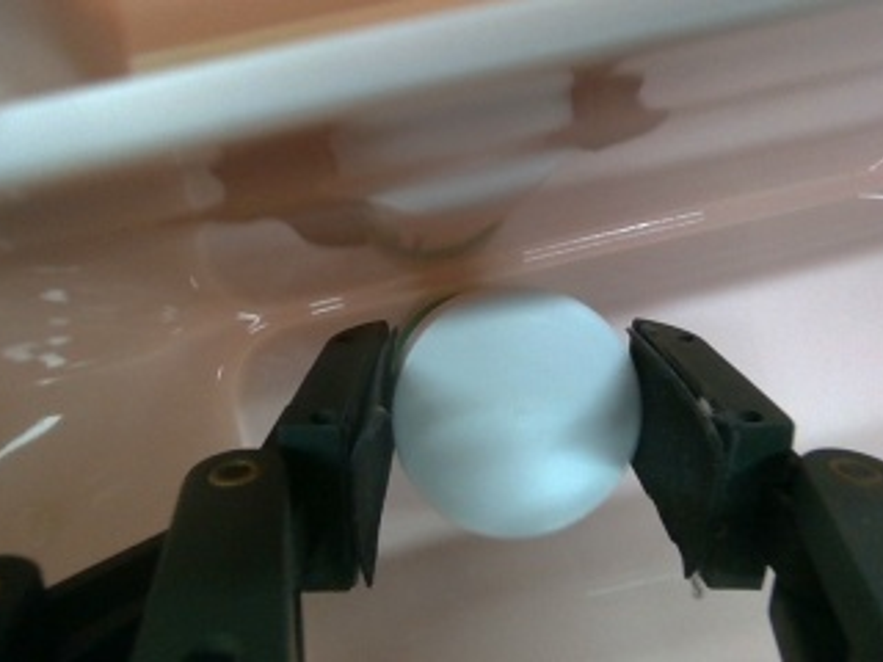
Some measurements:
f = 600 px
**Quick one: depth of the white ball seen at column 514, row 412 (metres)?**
It's roughly 0.091 metres from the lens.

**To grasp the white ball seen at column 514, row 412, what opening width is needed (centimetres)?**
Roughly 3.8 centimetres.

